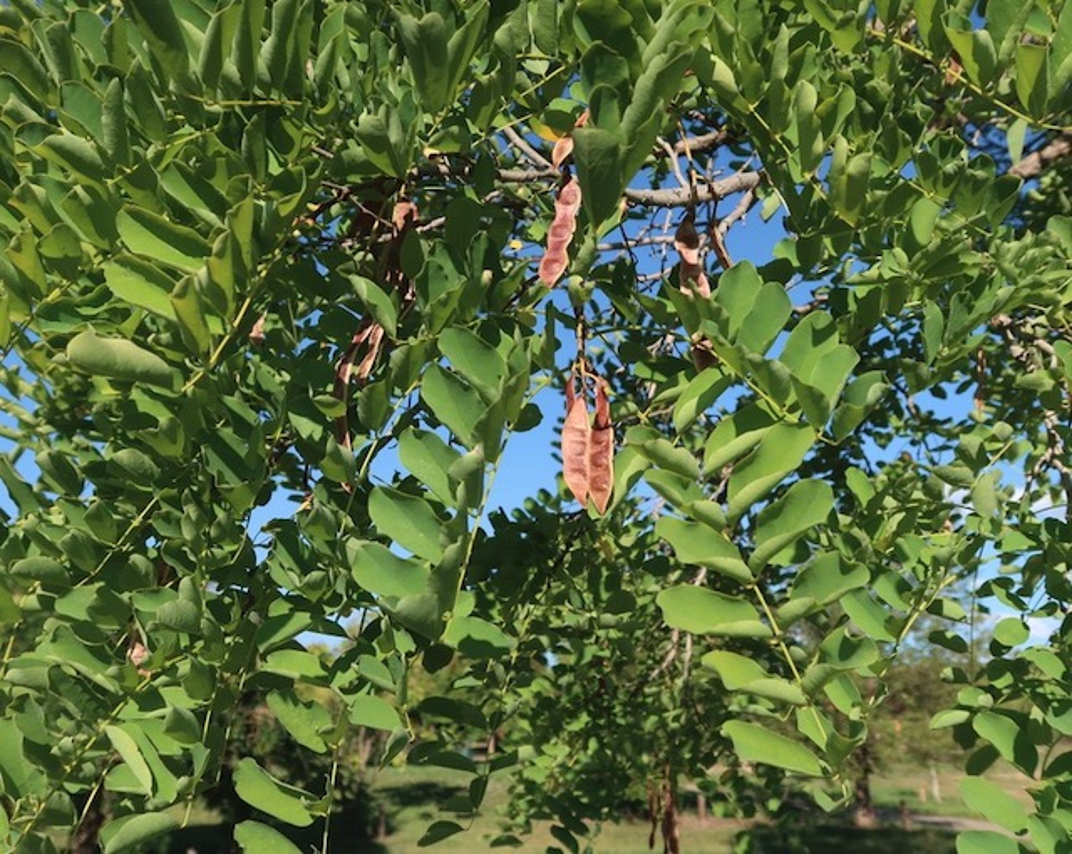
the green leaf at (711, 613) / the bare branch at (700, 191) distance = 378 mm
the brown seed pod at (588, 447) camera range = 662 mm
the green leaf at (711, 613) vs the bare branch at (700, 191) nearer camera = The green leaf
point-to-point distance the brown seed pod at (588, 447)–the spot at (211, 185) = 241 mm
